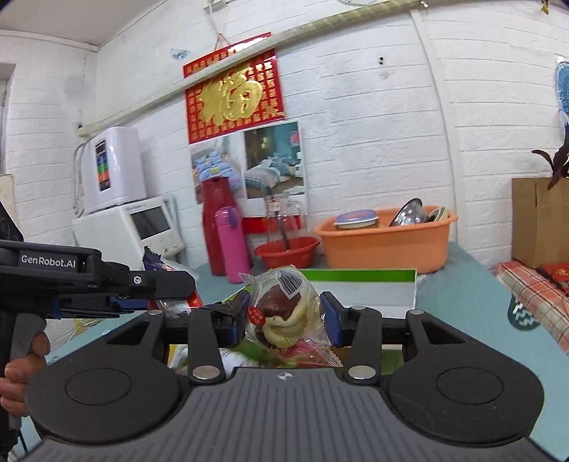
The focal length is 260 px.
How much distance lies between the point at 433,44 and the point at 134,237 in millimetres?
1087

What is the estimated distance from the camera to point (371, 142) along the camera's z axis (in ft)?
2.24

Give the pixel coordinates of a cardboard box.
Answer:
[537, 220]

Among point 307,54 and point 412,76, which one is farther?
point 307,54

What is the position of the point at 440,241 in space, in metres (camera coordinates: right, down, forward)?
(0.304, 0.021, 0.459)

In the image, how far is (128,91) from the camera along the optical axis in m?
0.89

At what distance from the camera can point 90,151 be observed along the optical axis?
0.74 metres

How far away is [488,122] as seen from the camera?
0.56 meters

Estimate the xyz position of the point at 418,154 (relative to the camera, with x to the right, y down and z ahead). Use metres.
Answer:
(0.366, -0.212, 0.649)

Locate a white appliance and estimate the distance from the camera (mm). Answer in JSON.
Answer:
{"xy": [131, 227], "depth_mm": 726}

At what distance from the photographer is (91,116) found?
960 millimetres

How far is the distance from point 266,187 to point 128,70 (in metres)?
0.88

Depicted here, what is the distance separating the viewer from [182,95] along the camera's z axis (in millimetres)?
816

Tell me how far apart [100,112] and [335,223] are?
3.956 ft

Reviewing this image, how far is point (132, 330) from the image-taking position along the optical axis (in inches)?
2.84

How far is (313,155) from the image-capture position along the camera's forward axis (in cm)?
74.0

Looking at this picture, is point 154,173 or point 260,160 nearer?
point 260,160

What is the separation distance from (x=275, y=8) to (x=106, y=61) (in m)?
0.92

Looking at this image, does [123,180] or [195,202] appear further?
[195,202]
